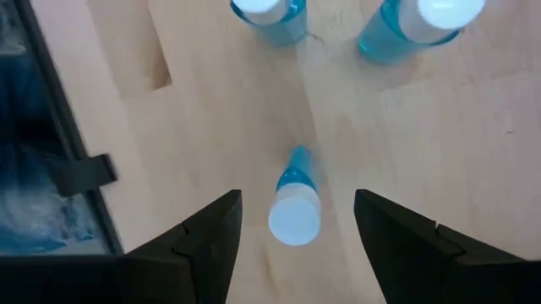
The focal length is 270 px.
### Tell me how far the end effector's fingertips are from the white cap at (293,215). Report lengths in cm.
0.9 centimetres.

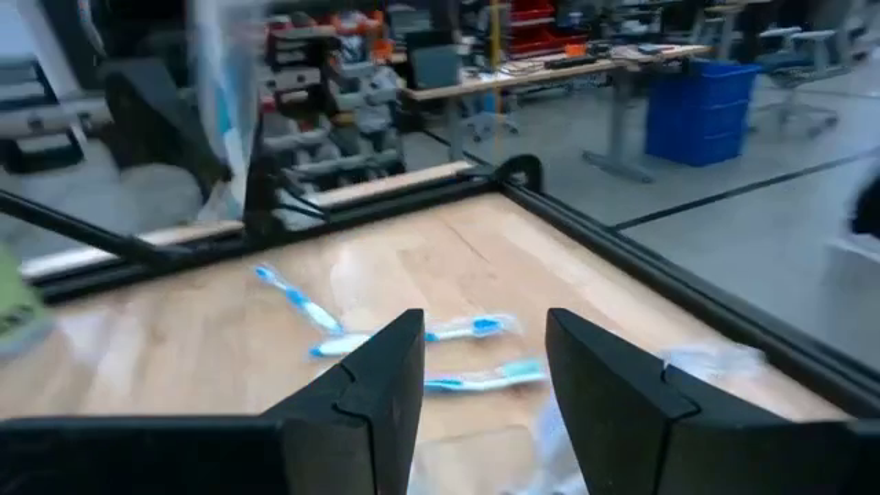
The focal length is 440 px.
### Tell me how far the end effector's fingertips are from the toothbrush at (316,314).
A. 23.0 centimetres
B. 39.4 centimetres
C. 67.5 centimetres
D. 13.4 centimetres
B

